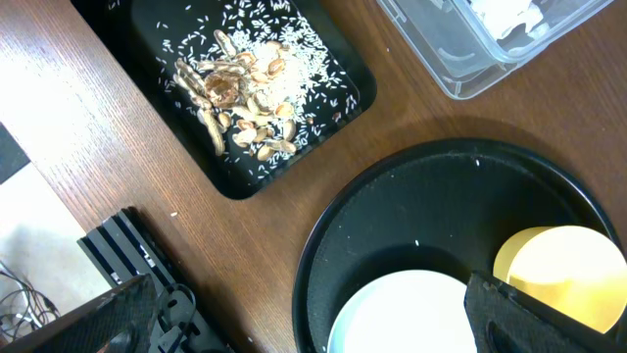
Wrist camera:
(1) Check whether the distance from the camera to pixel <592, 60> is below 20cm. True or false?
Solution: False
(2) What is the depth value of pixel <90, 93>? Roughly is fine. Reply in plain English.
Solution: 34cm, roughly.
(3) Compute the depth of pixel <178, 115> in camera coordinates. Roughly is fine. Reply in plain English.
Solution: It's about 34cm away.
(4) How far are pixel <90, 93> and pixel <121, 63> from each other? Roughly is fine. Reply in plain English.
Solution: Roughly 6cm.
